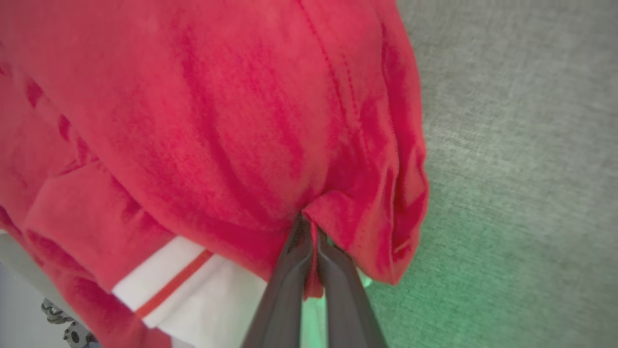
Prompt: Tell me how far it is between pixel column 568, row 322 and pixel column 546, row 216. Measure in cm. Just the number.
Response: 3.9

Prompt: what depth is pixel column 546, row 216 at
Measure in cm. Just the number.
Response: 7.4

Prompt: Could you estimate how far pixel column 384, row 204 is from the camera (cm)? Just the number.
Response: 7.9

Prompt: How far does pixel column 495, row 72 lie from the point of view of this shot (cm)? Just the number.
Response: 7.4

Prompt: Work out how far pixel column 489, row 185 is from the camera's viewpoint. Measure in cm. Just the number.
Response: 7.7

